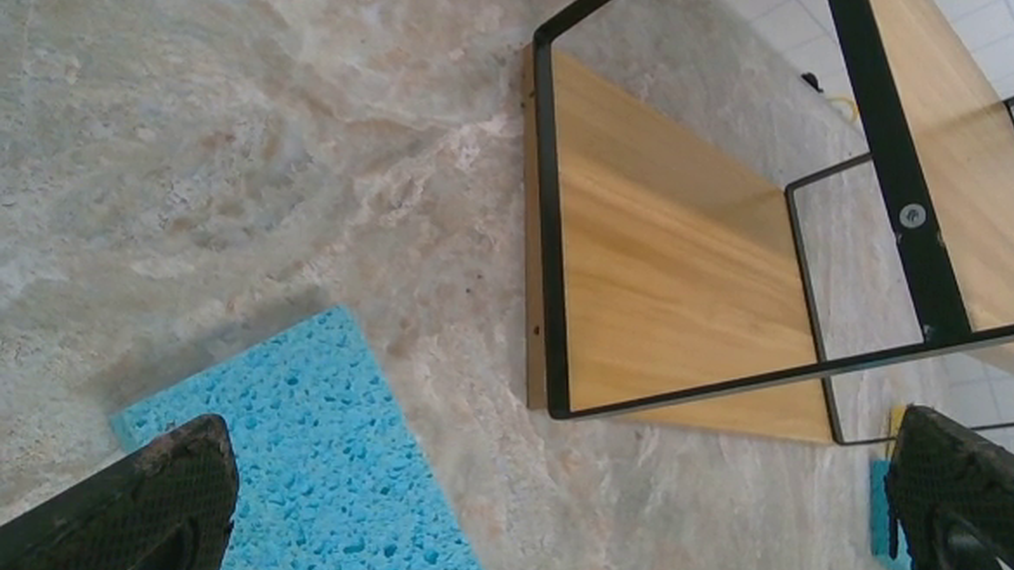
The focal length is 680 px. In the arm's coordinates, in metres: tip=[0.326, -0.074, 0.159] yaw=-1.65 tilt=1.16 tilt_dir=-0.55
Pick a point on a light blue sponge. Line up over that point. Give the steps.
Light blue sponge: at (293, 489)
Going straight down, the gripper lands at: (169, 507)
Offset right in the picture ≈ 0.030 m
Offset up in the picture ≈ 0.005 m
Picture right, in the arm's axes = (cos(yaw), sin(yaw)) = (cos(-1.65), sin(-1.65)) = (-0.079, -0.997)
Picture up, in the arm's axes = (-sin(yaw), cos(yaw)) = (0.997, -0.079)
Move = offset right · picture right + offset up · picture up = 0.030 · (-0.079, -0.997) + 0.005 · (0.997, -0.079) = (0.003, -0.030) m
Goal = tip + move = (0.326, -0.074) + (0.003, -0.030) = (0.329, -0.104) m
Distance to move = √(0.003² + (-0.030)²) = 0.030 m
Already lined up (within 0.02 m)? 0.030 ≥ 0.02, so no
